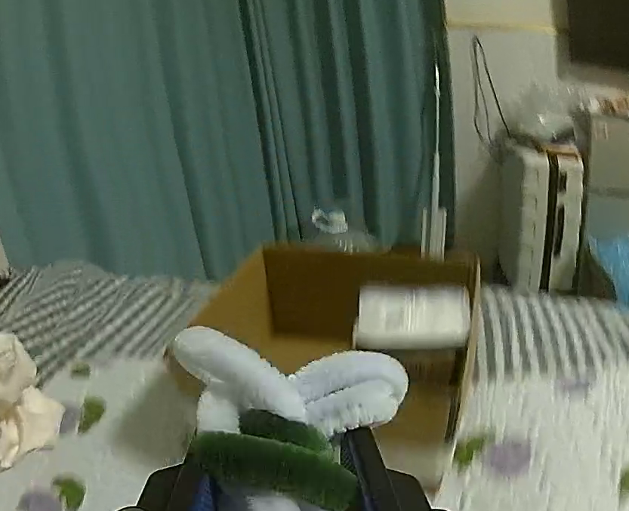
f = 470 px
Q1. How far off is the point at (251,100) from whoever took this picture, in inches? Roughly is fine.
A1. 83in.

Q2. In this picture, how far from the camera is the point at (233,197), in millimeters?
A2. 1927mm.

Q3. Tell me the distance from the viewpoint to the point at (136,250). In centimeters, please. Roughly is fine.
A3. 131cm.

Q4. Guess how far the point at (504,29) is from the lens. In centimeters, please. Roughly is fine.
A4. 177cm.

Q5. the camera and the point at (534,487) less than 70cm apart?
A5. Yes.

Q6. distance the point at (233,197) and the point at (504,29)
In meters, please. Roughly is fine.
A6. 1.42m.

